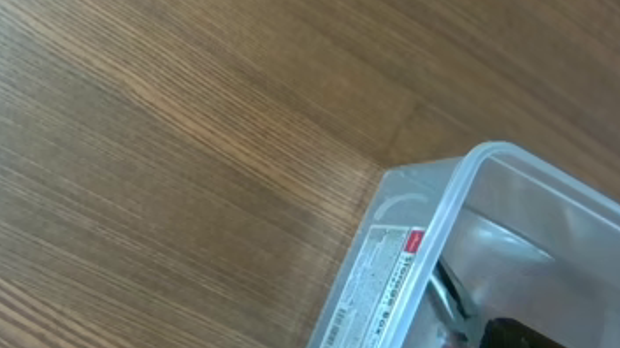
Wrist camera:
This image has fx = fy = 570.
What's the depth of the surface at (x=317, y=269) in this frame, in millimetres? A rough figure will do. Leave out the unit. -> 360
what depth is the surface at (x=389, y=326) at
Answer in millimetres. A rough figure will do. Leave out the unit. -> 268
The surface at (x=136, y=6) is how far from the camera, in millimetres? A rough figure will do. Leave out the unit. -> 319
